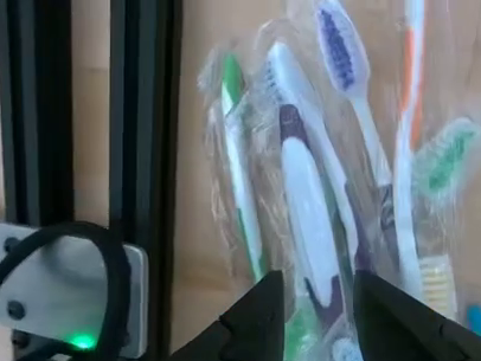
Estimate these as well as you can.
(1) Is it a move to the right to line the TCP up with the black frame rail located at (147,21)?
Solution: no
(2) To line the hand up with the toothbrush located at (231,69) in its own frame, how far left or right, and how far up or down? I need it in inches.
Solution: The sideways and vertical offset from the gripper's axis to the toothbrush located at (231,69) is 1.2 inches to the left and 2.3 inches up.
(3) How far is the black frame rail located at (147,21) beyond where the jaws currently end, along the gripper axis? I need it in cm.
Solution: Something like 6.5 centimeters.
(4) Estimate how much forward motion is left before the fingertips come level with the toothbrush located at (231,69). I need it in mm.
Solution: Looks like 68 millimeters.
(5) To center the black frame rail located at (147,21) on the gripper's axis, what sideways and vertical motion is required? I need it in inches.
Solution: Move the gripper 2.4 inches to the left and 3.0 inches up.
